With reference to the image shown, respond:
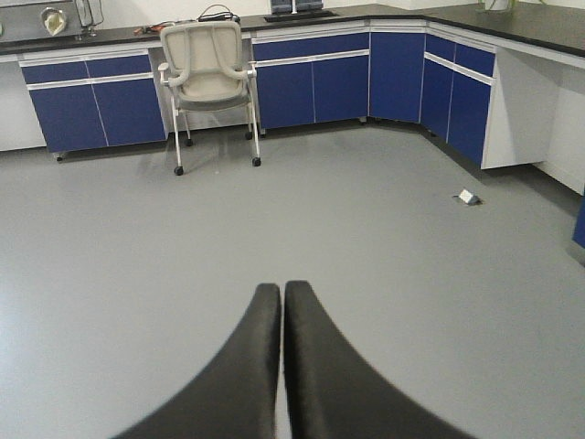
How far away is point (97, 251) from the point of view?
200.1 centimetres

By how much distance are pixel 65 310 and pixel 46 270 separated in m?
0.337

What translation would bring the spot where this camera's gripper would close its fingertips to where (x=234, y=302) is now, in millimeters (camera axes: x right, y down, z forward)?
(-157, 323, 1409)

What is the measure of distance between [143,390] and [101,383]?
0.130m

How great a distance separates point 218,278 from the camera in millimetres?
1676

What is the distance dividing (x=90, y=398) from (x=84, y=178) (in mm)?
1813

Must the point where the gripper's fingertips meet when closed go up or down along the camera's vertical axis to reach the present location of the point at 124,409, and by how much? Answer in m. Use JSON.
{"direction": "down", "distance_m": 0.519}

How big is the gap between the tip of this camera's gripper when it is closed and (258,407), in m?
0.055

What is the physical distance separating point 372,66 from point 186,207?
1.594 metres

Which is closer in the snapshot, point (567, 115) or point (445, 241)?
point (445, 241)

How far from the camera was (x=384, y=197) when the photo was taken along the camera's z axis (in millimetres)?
2235

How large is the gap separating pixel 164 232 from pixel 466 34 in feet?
5.802

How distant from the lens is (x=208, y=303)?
154.1 cm

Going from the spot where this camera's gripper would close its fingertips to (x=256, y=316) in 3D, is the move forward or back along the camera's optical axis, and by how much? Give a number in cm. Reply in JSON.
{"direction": "back", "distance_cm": 2.7}

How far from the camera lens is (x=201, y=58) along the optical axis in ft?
7.977

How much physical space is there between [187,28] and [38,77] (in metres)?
1.085

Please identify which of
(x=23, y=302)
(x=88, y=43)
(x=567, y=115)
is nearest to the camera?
(x=23, y=302)

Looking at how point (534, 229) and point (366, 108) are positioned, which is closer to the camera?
point (534, 229)

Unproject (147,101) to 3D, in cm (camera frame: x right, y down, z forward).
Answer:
(-85.8, -62.3, 290.9)

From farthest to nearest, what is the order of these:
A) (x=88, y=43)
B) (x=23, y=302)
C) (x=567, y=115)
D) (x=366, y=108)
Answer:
(x=366, y=108) > (x=88, y=43) > (x=567, y=115) > (x=23, y=302)

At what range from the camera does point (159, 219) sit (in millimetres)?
2218

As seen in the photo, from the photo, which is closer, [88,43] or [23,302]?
[23,302]

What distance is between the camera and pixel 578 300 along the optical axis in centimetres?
148.9

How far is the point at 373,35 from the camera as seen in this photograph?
2.903 m

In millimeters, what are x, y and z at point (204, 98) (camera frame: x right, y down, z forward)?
(-433, -569, 2551)

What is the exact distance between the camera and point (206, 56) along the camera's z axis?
243.1cm

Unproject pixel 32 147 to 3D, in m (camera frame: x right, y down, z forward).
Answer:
(-1.782, -0.365, 3.253)
